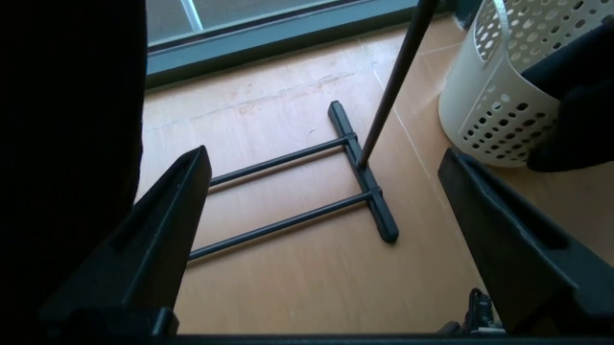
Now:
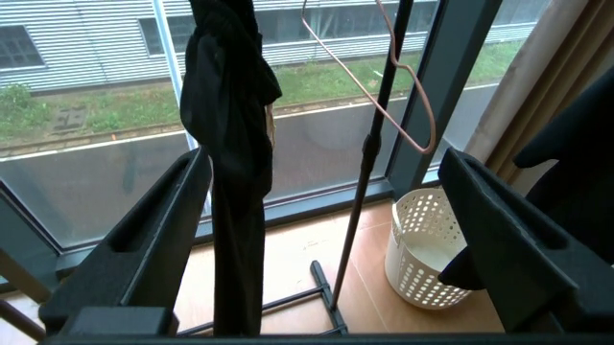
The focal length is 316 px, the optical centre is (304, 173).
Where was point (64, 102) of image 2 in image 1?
out of view
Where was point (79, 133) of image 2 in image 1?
out of view
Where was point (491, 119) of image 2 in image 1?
out of view
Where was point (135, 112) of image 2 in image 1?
out of view
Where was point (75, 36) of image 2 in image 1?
out of view
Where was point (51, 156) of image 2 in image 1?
out of view
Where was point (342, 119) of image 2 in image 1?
out of view
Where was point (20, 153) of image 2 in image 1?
out of view
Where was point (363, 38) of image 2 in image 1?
out of view
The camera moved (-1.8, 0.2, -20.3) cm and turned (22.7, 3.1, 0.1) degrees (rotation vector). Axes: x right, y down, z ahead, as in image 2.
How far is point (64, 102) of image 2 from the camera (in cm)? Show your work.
Same point in image 1: out of view, so can't triangulate
Depth by eye ≈ 83.9 cm
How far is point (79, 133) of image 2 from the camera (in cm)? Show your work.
Same point in image 1: out of view, so can't triangulate
Depth by eye ≈ 90.7 cm
